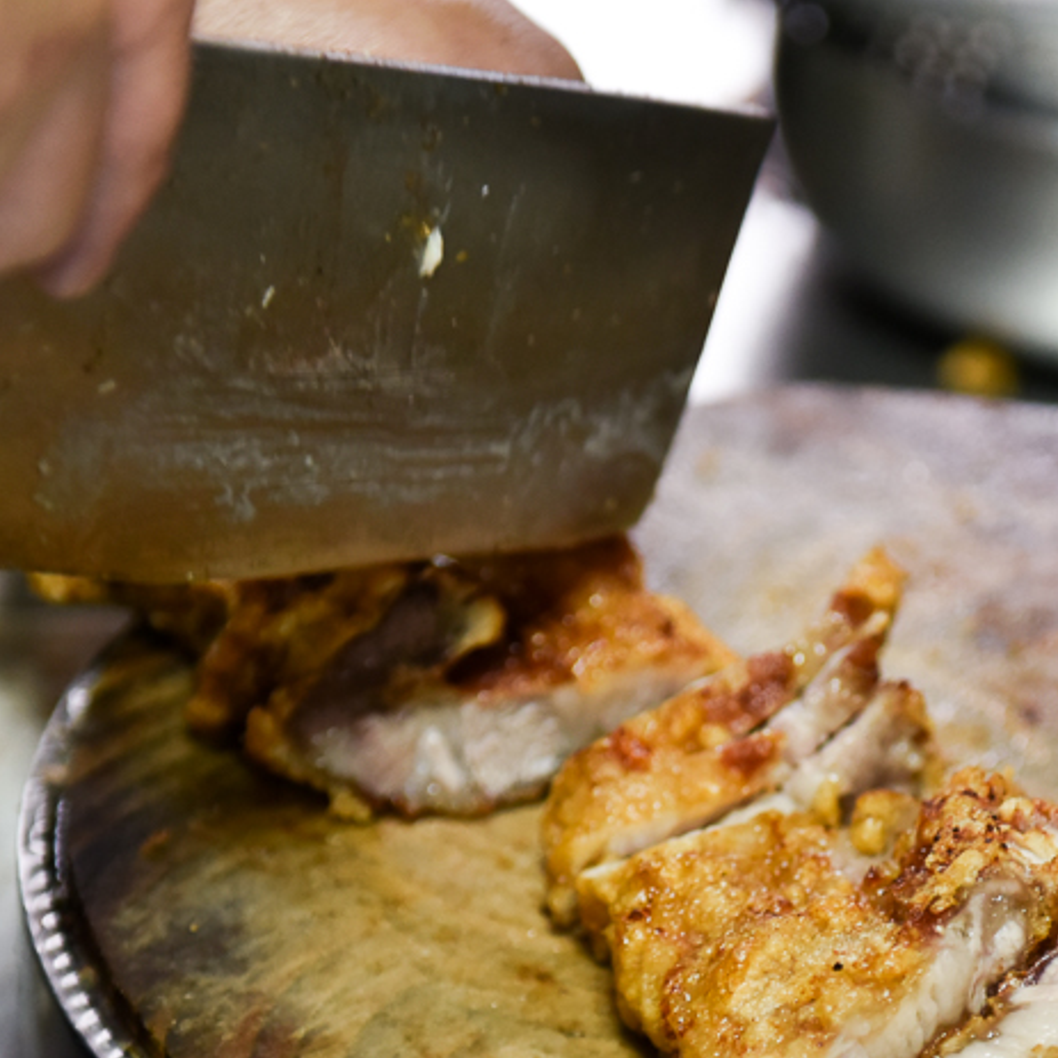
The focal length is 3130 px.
Compute the depth of the fried meat piece on plate seen at x=426, y=666 in camera coordinates. Tell me briefly. 740 millimeters, roughly.
How far back from the lens is the cleaver? Tell me briefly. 668 millimeters, roughly.
Say the depth of the point at x=478, y=117. Tell me briefly. Somewhere near 651 millimeters.
At what distance from the camera does the point at x=113, y=819 appear? Tell me briefly. About 726 millimeters.
What's the depth of the point at x=867, y=958 in this frame? Answer in a sentence. The camera is 649 millimeters from the point at x=867, y=958.
Work out how far the point at x=142, y=1050 is from the camera's viewpoint. Tell me briefly. Close to 675 millimeters.
Could you work out the distance between the fried meat piece on plate seen at x=426, y=666 and the cleaver seen at x=346, y=334? Tell me briefly. roughly 98 millimeters
